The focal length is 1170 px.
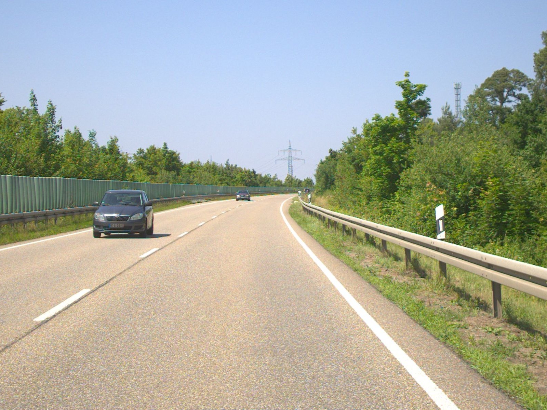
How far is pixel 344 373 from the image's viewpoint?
976 centimetres

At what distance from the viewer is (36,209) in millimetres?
39752

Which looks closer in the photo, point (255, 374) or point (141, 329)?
point (255, 374)

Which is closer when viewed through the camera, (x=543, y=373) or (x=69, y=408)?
(x=69, y=408)

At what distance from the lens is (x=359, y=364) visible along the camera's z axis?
1017 centimetres

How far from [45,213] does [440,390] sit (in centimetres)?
3188

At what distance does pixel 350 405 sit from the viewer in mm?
8330

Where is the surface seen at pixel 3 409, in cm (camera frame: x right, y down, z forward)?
(-188, 141, 813)

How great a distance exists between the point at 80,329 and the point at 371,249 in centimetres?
1692

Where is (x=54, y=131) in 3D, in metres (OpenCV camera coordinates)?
(-11.12, -3.74, 59.29)

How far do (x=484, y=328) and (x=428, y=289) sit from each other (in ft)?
16.2

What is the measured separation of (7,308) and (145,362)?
4.88 m

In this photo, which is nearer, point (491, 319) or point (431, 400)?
point (431, 400)

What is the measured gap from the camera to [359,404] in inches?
329

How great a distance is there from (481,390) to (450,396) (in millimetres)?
451

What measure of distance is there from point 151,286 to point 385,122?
118ft

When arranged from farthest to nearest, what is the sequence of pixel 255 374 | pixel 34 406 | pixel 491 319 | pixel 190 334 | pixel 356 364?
pixel 491 319 > pixel 190 334 > pixel 356 364 > pixel 255 374 > pixel 34 406

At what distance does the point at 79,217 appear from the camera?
48854mm

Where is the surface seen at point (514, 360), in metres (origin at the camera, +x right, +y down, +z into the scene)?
(2.21, 1.42, 10.79)

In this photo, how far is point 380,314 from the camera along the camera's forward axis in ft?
47.0

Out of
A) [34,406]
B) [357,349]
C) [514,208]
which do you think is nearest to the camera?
[34,406]

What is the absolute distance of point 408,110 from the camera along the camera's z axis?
52.7 metres

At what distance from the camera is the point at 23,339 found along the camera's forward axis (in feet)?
38.3
